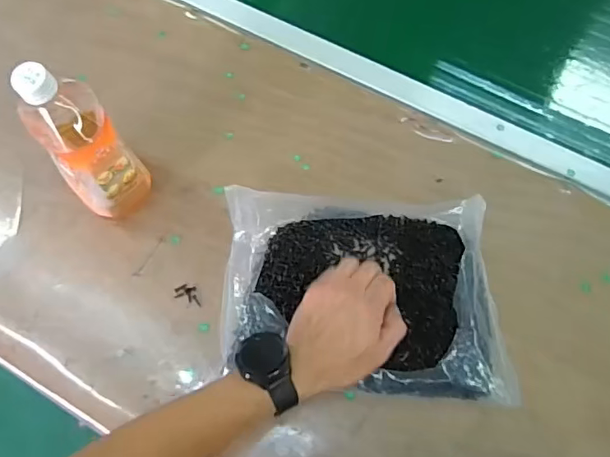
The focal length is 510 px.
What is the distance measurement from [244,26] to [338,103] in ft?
0.605

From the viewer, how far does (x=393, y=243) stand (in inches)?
22.84

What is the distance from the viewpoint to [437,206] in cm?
55.1

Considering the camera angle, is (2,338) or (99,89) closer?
(2,338)

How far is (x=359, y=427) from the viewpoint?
49.9 cm

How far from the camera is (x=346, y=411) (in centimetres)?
50.4

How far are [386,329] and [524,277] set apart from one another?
0.225 metres

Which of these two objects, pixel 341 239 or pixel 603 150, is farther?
pixel 603 150

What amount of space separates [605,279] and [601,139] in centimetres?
20.3

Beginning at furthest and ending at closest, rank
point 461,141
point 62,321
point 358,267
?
point 461,141, point 62,321, point 358,267

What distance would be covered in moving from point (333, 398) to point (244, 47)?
47.3 cm

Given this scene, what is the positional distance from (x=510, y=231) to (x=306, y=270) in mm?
257

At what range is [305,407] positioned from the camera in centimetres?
50.6

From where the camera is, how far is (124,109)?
648mm

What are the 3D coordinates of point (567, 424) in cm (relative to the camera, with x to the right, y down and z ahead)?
(26.8, 20.0, 52.4)

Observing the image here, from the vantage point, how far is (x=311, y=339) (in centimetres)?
45.7

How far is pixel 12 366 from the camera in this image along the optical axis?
0.517 metres

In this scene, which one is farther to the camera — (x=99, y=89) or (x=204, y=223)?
(x=99, y=89)

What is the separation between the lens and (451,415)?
506mm

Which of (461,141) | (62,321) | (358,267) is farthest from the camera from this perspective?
(461,141)

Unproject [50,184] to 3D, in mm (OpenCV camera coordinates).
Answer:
(-303, -52, 611)

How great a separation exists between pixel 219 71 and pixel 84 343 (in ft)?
1.250

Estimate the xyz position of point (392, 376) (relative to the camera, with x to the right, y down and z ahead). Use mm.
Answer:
(88, 148, 515)
